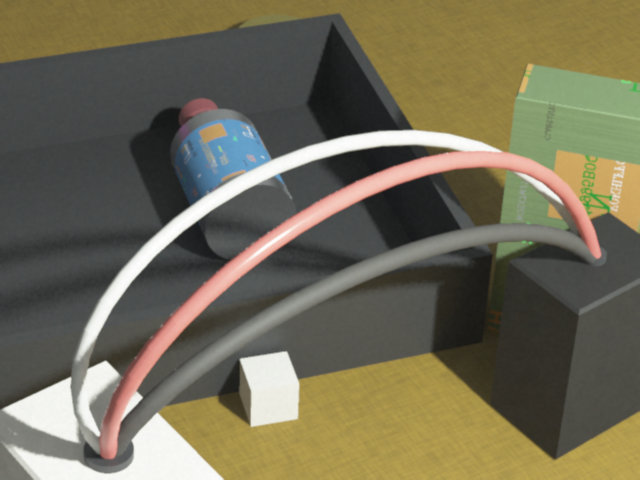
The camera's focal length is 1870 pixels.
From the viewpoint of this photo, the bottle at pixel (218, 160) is 127 cm away.
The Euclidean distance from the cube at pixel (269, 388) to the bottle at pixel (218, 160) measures 19 cm.
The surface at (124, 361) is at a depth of 114 cm.
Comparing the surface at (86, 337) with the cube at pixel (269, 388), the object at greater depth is the cube at pixel (269, 388).
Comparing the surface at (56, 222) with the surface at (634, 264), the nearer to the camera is the surface at (634, 264).
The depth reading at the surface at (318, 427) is 117 cm.
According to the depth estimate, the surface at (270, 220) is 127 cm from the camera.
